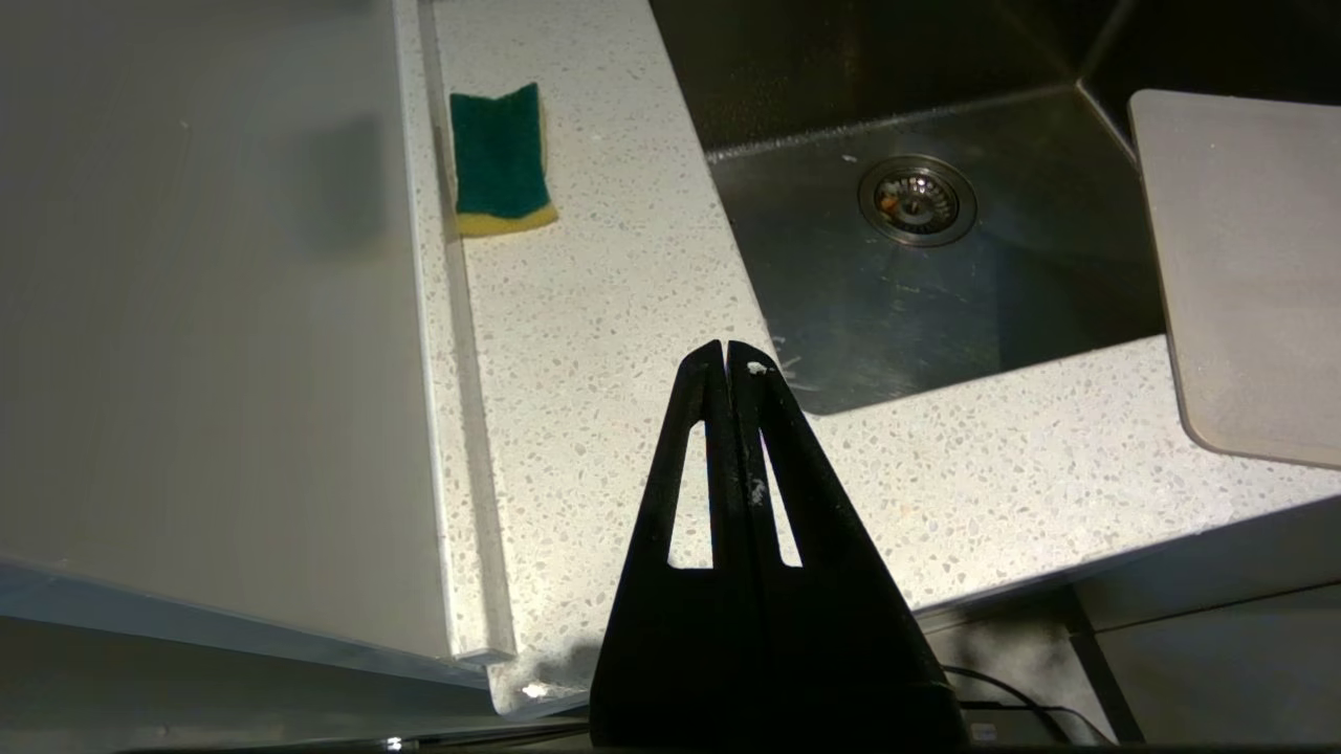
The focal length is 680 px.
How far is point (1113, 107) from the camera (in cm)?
69.7
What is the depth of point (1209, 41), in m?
0.589
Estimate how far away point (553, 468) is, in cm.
33.6
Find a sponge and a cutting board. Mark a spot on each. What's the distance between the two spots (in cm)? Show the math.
Sponge: at (500, 161), depth ≈ 39.9 cm
Cutting board: at (1235, 271), depth ≈ 39.7 cm
Offset across the image ≈ 43.9 cm
Depth offset = 39.9 - 39.7 = 0.2 cm
Straight-line distance = √(offset across the image² + depth offset²) = √(43.9² + 0.2²) = 43.9 cm
